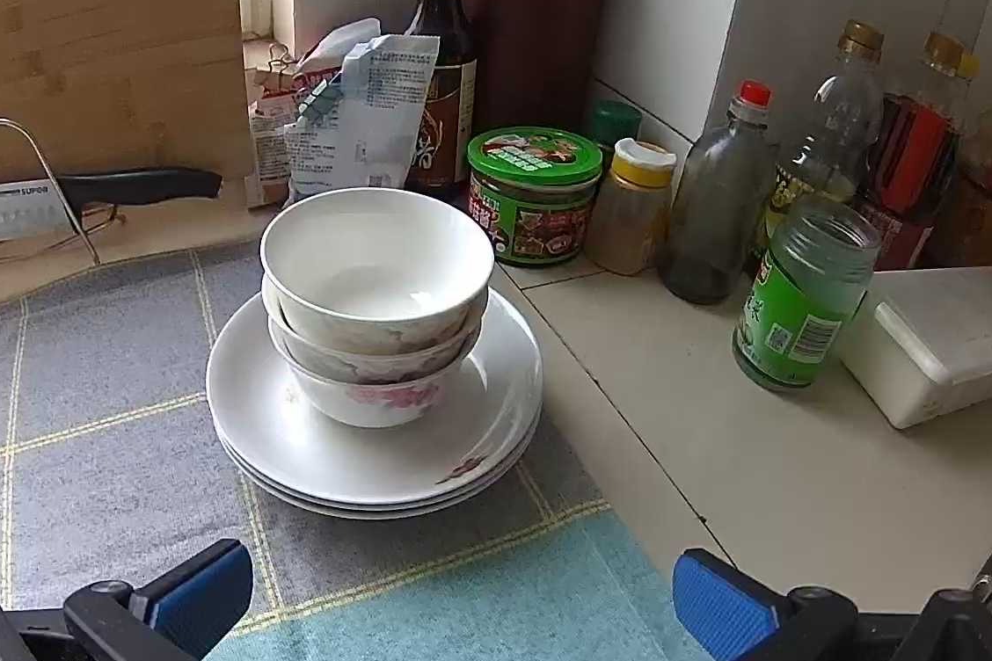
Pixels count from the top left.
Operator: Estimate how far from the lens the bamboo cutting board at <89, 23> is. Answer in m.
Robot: 0.368
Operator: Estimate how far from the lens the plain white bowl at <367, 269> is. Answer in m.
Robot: 0.339
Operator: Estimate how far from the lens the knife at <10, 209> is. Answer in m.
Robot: 0.394
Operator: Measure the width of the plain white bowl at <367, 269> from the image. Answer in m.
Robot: 0.106
